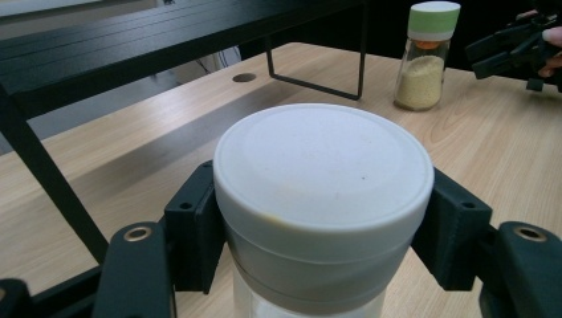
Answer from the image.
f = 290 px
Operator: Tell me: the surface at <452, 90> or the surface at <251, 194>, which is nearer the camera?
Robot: The surface at <251, 194>
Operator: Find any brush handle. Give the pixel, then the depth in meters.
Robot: No brush handle in view, so I can't say.
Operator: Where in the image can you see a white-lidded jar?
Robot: <322, 204>
